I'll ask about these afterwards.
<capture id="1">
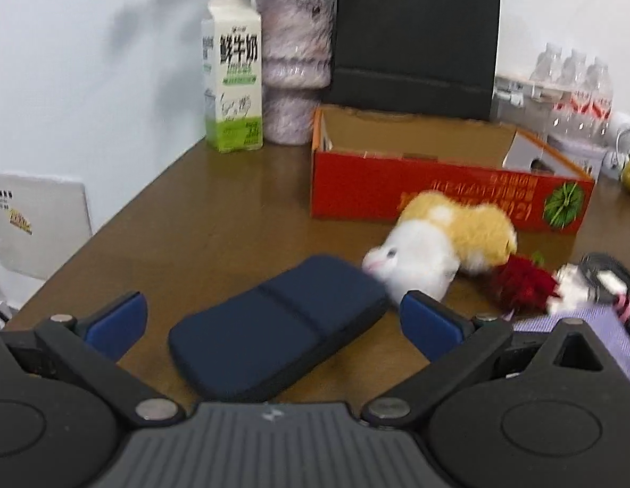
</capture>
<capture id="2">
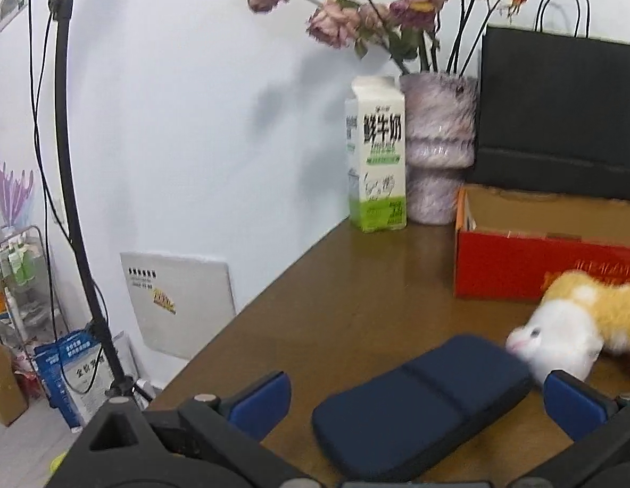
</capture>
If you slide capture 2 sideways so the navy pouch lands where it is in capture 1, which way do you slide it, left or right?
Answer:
Left.
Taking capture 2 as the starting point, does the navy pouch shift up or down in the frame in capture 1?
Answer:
Up.
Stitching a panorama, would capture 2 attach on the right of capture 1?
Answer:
No.
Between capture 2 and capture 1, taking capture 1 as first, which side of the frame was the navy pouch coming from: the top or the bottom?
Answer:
The top.
